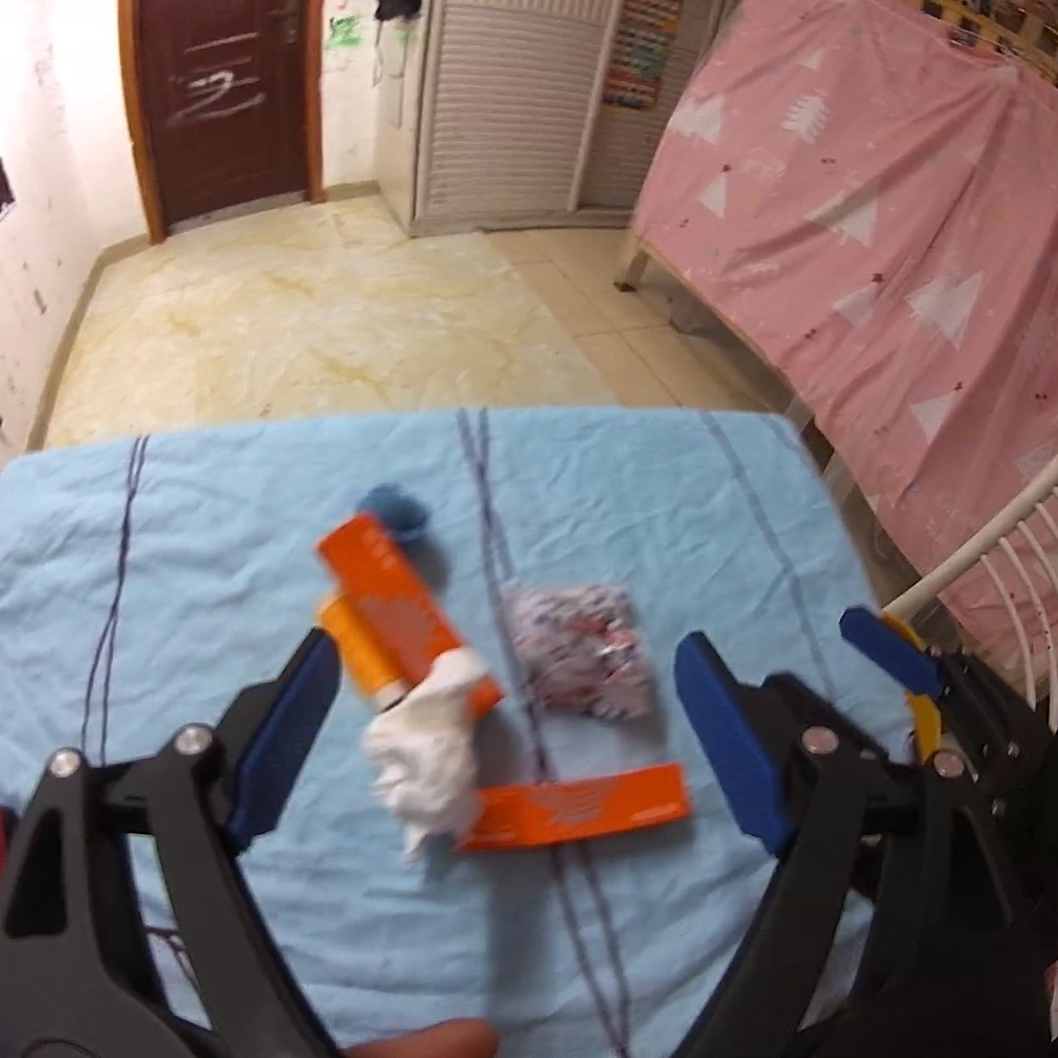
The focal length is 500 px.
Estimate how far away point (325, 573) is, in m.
0.226
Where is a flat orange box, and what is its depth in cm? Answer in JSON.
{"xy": [581, 805], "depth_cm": 16.3}
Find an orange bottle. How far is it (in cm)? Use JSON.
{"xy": [356, 652], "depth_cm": 19.5}
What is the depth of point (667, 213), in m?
1.448
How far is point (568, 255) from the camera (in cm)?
193.8
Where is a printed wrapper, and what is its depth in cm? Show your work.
Position in the image: (585, 652)
Edges: (518, 661), (640, 640)
Size in pixels = sqrt((640 - 518)^2 + (661 - 640)^2) = 124 px
Real size ≈ 5.0 cm
Depth = focal length * real size / size in pixels = 500 * 5.0 / 124 = 20.2 cm
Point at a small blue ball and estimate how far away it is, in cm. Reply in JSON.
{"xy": [396, 509], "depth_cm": 21.9}
